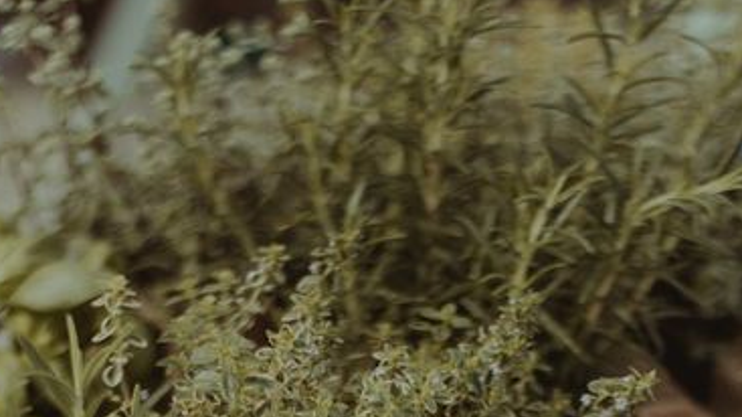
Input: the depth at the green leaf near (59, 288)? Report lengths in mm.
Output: Depth: 694 millimetres.
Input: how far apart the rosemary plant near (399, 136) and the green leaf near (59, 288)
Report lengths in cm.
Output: 11.1 centimetres or so.
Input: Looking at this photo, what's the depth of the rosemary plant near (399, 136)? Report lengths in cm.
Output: Depth: 70.5 centimetres.
